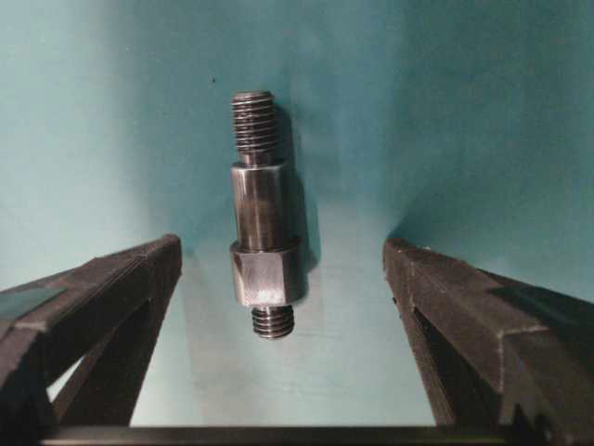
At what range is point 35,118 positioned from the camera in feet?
0.549

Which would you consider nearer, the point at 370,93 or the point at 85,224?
the point at 370,93

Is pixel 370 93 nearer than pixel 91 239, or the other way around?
pixel 370 93

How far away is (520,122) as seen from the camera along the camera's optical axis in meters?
0.150

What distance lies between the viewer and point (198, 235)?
17.3 cm

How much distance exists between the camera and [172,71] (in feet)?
0.517

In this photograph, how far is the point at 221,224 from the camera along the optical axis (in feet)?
0.562

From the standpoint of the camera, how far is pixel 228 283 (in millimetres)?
178

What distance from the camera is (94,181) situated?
172 mm

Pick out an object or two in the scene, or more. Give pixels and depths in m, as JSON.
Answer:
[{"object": "shaft", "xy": [262, 216], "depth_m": 0.156}]

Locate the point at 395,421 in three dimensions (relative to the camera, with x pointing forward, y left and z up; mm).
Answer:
(187, -32, -59)

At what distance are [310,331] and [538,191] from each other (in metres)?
0.075

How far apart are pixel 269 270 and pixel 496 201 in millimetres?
62

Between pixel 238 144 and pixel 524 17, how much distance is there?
0.075 m

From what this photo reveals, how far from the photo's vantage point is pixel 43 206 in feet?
0.581

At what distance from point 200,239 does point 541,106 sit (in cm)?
9.7

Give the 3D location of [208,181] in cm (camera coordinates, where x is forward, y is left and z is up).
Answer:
(16.7, 2.4, 1.4)
